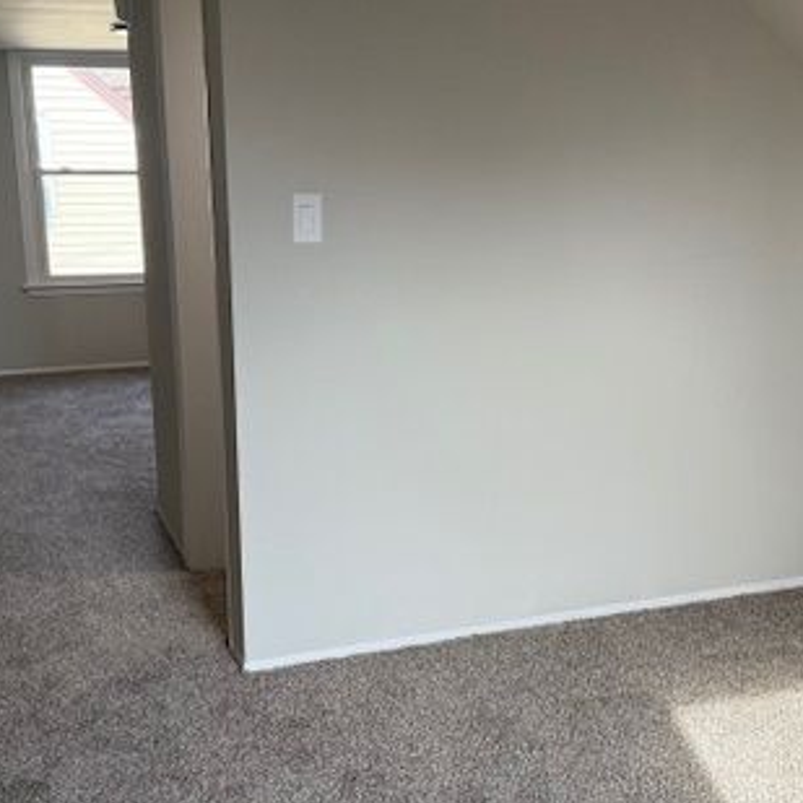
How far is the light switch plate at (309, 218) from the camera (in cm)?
284.0
